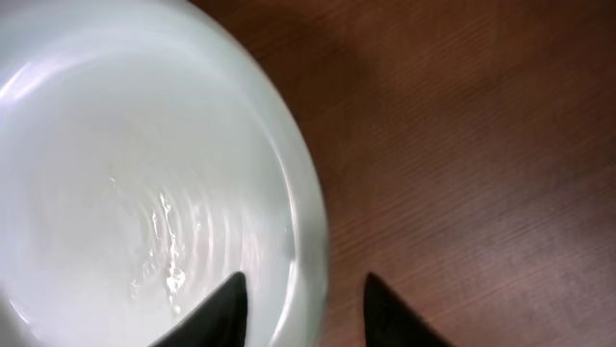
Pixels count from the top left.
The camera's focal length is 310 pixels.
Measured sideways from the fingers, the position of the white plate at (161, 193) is 6.5 centimeters left.
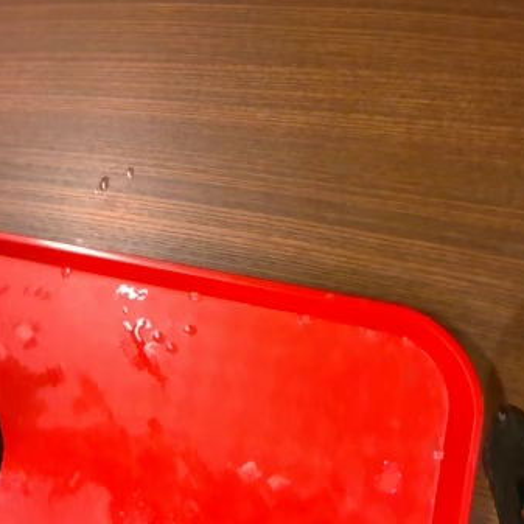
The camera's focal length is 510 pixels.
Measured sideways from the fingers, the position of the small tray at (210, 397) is 1.9 centimeters left.
